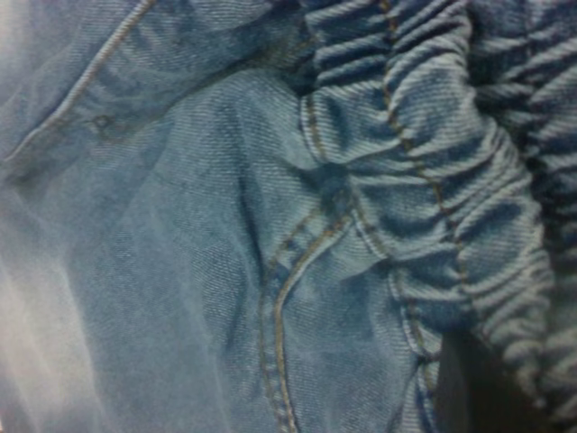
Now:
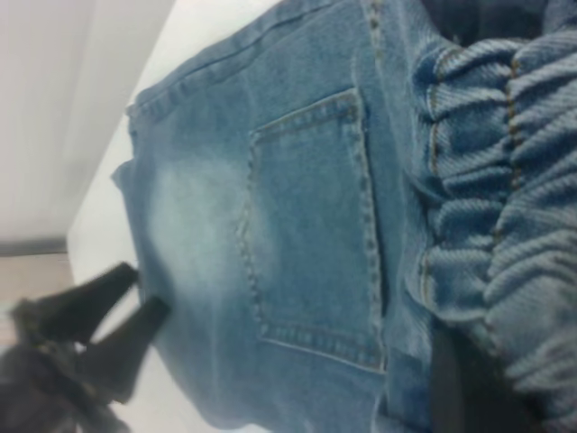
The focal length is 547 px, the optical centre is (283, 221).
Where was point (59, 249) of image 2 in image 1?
out of view
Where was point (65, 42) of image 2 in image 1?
out of view
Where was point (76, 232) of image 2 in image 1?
out of view
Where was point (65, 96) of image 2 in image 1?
out of view
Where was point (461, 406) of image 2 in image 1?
on the gripper
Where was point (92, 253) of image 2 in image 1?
out of view
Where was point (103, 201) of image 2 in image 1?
out of view
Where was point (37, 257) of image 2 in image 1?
out of view
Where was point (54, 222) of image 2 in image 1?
out of view
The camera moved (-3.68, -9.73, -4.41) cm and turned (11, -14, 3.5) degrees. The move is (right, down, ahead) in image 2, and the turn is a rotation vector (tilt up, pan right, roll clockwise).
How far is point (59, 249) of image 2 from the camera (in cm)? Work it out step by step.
Same point in image 1: out of view, so can't triangulate
Depth ≈ 108.0 cm
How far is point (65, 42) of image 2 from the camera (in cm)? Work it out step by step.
Same point in image 1: out of view, so can't triangulate
Depth ≈ 51.0 cm
